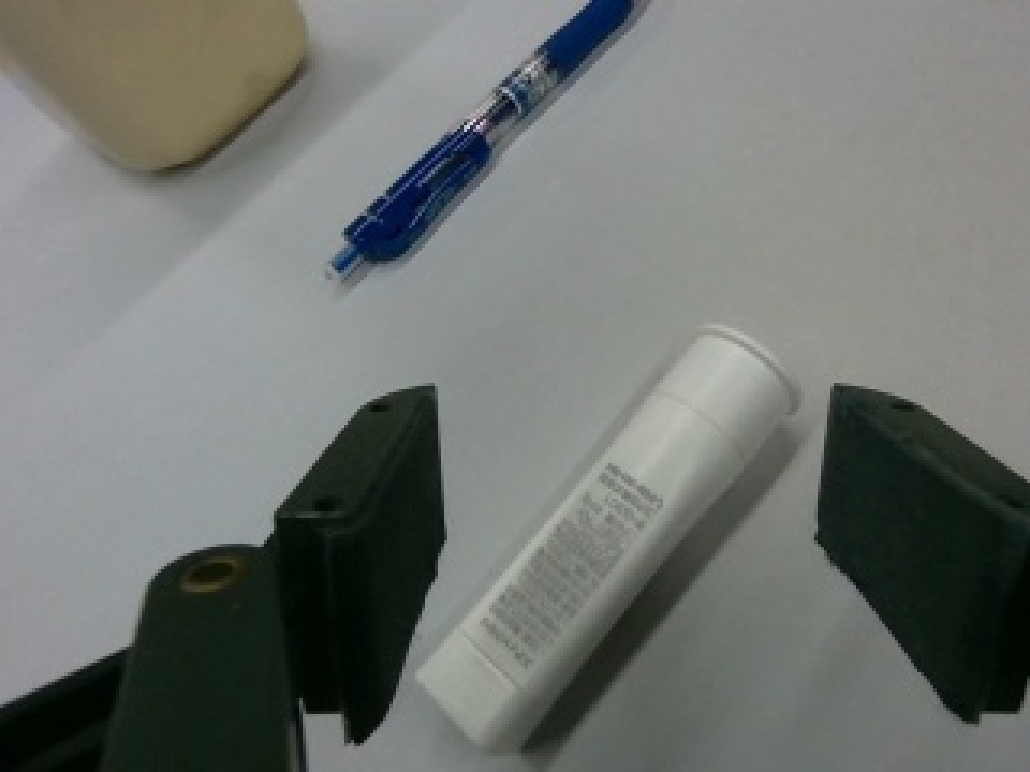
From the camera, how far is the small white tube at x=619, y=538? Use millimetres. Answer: Somewhere near 126mm.
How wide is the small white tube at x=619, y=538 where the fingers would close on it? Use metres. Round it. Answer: Around 0.02m across.
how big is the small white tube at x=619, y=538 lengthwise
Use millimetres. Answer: 88mm end to end.
